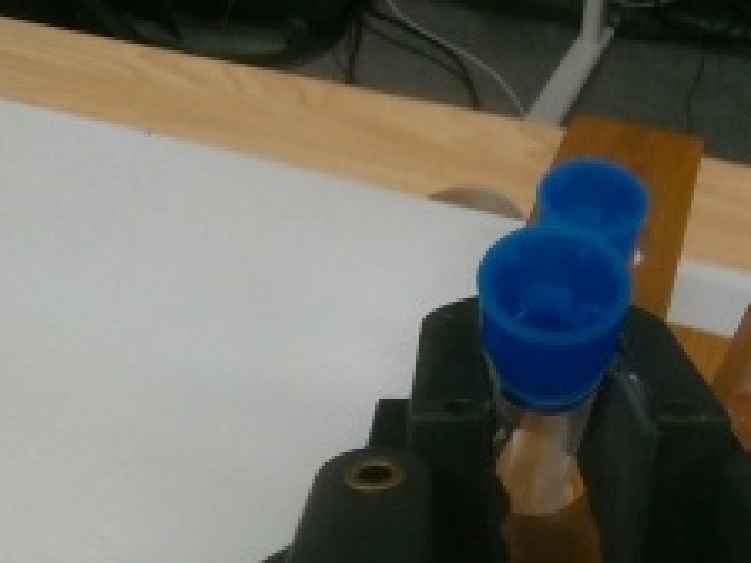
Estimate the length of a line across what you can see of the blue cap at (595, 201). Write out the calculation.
Physical size ~ 1.4 cm
Endpoints: (543, 178), (641, 222)
Size in the image = sqrt((641 - 543)**2 + (222 - 178)**2) = 107 px
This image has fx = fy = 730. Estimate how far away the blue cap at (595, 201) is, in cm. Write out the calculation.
Depth = focal length * physical size / size in the image = 730 * 1.4 / 107 = 9.6 cm
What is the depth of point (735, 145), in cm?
140.4
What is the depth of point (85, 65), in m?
0.420
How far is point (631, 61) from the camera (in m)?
1.605
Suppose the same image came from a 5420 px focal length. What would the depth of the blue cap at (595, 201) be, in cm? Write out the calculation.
Depth = focal length * physical size / size in the image = 5420 * 1.4 / 107 = 70.9 cm
